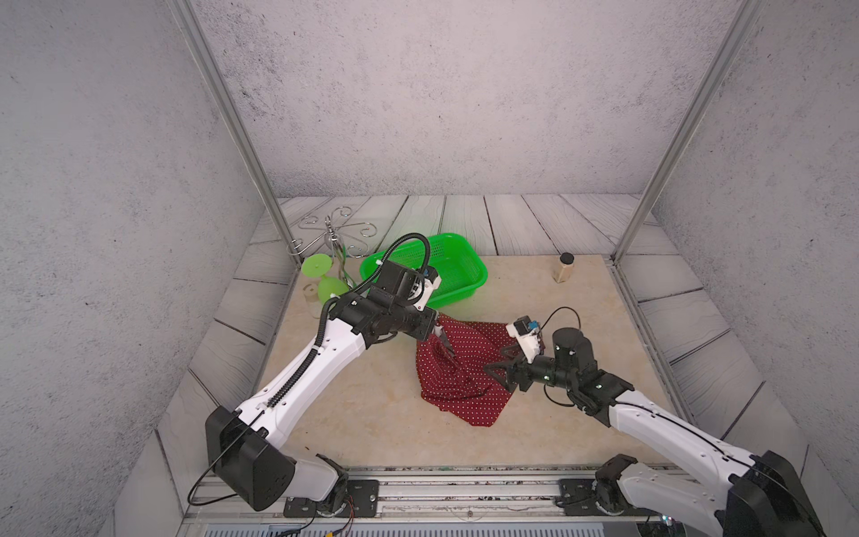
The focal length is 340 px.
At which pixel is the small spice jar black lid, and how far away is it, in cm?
(561, 274), 112.4 cm
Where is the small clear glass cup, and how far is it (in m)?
(311, 294), 0.999 m
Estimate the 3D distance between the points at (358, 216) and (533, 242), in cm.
62.7
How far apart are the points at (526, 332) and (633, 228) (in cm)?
72.0
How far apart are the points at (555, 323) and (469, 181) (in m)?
0.518
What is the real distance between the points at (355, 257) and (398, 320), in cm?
30.9
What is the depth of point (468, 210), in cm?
112.4
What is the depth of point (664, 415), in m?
0.519
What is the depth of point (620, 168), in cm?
100.9
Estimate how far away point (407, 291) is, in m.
0.603
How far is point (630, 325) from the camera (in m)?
1.052
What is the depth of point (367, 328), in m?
0.511
